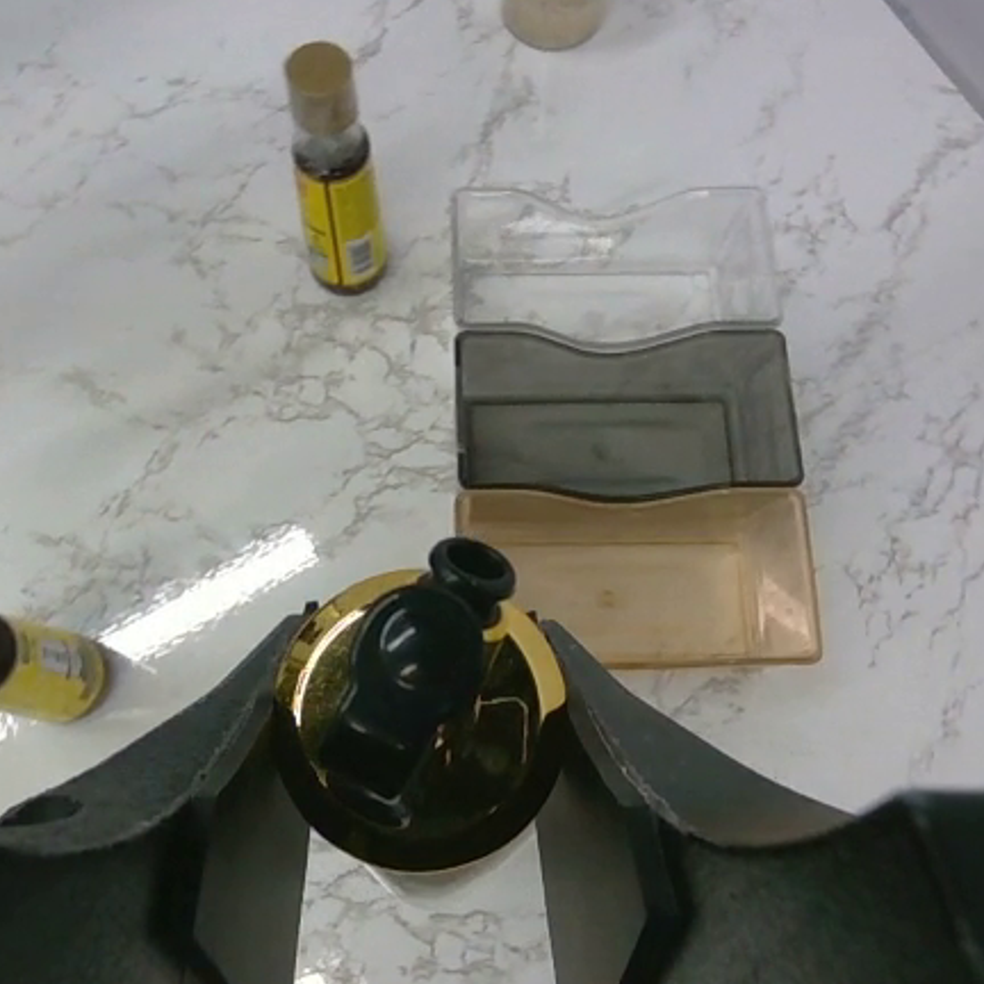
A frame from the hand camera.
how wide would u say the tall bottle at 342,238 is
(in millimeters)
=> 34 mm
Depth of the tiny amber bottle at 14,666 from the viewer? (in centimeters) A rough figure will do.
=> 35 cm
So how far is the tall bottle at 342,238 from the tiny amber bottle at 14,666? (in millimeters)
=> 255 mm
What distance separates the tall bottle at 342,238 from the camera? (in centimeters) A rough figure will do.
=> 45 cm
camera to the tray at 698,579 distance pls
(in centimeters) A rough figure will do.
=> 46 cm
